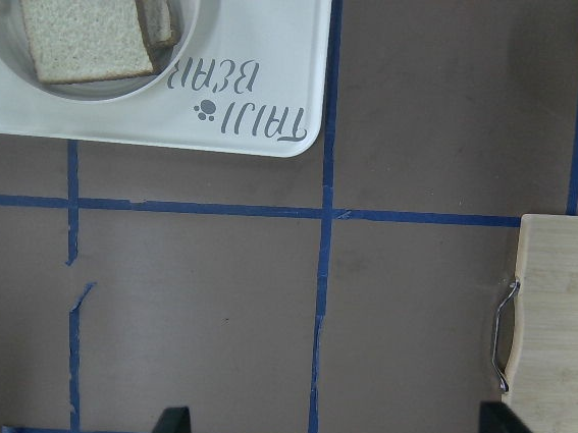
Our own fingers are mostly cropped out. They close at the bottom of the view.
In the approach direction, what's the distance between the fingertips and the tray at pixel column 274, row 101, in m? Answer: Approx. 0.300 m
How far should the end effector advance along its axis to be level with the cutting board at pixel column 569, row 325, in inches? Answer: Approx. 11.6 in
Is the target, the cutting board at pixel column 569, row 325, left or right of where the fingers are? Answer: Right
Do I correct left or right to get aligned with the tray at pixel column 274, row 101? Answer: Left
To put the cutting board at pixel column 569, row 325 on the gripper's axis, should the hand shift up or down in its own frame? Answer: Down
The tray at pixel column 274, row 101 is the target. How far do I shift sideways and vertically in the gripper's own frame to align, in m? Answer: 0.033 m left and 0.159 m up
